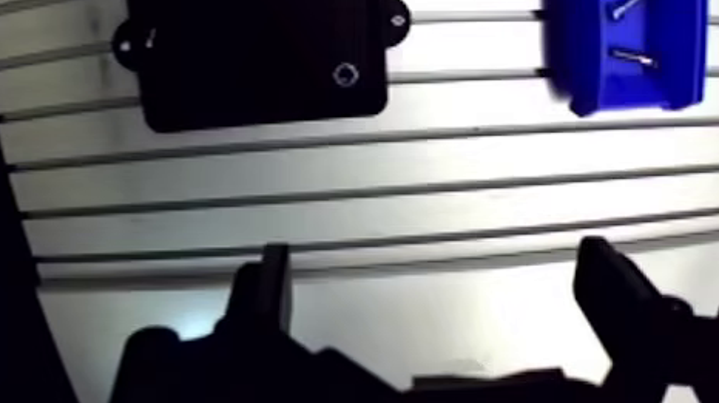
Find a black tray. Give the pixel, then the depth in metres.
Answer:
(246, 44), 0.451 metres

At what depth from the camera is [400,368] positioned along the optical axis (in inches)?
23.30

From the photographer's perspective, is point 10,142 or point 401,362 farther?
point 401,362

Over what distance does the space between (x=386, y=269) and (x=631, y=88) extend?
278mm

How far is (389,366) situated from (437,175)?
20.8cm

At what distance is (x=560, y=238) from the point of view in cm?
55.2

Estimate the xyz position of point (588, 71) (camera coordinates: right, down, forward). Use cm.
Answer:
(18.0, -10.0, 43.2)

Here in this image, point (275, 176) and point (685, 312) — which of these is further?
point (275, 176)

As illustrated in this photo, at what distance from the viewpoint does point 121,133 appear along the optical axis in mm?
486

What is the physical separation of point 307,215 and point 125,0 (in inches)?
9.65

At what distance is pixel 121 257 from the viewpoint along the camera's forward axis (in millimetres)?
539

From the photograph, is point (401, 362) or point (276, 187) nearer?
point (276, 187)

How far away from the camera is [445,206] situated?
530mm

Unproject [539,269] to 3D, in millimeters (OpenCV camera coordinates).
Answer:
(174, 66, 554)

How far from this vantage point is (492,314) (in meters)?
0.571

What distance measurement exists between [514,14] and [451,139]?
0.397 feet

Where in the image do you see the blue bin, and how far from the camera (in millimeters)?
(580, 20), 428 millimeters

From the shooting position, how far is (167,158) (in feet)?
1.637

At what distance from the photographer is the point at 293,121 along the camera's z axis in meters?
0.474
